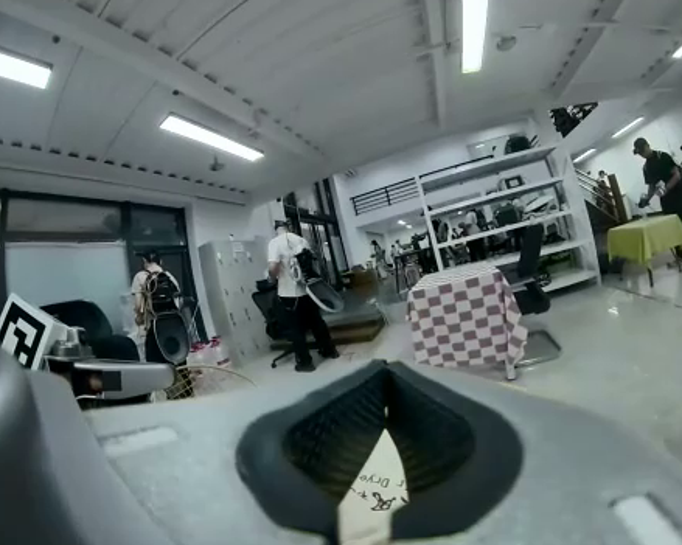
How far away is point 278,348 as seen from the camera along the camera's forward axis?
153.60 inches

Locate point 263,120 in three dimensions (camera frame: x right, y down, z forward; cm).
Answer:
(-93.6, -168.0, 233.6)

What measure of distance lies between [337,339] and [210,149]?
311.6 centimetres

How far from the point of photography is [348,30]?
138.3 centimetres

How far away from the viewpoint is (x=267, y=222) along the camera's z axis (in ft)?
16.673

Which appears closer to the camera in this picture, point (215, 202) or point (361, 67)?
point (361, 67)

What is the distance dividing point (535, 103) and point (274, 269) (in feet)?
14.157

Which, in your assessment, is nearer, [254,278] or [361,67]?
[361,67]

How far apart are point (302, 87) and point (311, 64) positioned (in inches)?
12.73

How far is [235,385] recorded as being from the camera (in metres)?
2.708

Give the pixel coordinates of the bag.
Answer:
[370,485]

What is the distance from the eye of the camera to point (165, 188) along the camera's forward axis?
122.90 inches

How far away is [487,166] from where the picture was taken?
2415mm

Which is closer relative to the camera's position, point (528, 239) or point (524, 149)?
point (528, 239)

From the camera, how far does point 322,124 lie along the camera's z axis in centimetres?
279.1

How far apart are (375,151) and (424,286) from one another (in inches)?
108.62

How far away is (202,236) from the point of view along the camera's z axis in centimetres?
376.3

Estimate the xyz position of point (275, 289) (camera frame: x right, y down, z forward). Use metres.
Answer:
(-0.924, 0.247, 3.363)
